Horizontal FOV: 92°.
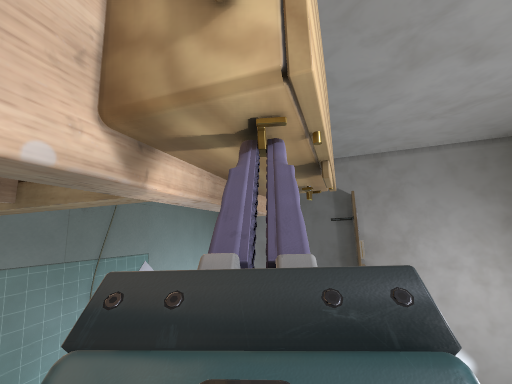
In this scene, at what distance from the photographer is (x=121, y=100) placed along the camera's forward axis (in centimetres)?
14.3

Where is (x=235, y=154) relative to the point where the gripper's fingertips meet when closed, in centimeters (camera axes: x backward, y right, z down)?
(-4.8, -2.3, -0.5)

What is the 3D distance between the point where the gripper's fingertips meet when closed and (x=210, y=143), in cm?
4.5

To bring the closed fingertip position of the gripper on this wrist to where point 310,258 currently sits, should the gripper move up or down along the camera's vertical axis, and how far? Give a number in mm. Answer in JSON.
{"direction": "down", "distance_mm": 48}

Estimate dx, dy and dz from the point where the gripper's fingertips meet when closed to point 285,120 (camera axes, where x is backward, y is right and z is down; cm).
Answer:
(2.4, 1.2, -1.4)

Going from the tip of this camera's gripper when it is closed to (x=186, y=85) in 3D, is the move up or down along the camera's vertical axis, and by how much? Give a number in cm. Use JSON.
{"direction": "up", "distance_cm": 2.8}

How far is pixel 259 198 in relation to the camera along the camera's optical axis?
1.455 ft

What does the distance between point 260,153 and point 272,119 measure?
24 millimetres

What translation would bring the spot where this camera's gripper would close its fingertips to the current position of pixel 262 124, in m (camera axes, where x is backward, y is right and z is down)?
(0.022, -0.001, -0.012)

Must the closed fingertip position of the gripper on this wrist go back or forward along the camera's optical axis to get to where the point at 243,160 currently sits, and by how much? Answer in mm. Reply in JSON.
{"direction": "back", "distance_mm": 29}

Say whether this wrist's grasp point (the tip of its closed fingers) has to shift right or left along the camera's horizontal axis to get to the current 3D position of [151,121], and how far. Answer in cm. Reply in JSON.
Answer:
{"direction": "left", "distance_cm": 6.8}

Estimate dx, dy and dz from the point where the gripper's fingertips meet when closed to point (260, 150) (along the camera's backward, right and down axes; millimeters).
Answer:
(14, -2, 2)

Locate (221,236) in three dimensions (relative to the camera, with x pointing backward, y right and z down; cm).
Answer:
(-8.9, -1.2, 1.6)

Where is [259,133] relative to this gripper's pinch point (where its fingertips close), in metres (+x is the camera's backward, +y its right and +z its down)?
(0.014, -0.003, -0.008)

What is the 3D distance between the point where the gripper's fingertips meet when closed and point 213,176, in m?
0.134

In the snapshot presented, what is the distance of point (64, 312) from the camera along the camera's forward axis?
924 mm

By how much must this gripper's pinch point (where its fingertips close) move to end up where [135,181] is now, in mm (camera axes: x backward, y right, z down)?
(-12, -92, 20)

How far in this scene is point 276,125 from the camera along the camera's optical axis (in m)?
0.145
